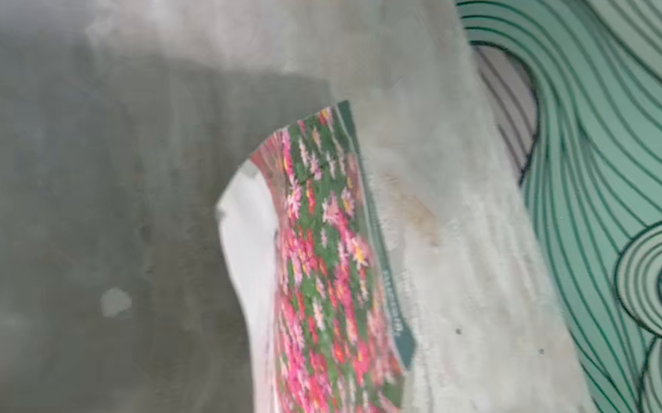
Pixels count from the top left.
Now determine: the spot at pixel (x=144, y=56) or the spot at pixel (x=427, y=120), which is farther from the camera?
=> The spot at pixel (x=427, y=120)
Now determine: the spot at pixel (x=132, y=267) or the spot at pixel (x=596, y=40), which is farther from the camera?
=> The spot at pixel (x=596, y=40)
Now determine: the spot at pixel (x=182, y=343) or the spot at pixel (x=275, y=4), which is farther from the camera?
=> The spot at pixel (x=275, y=4)
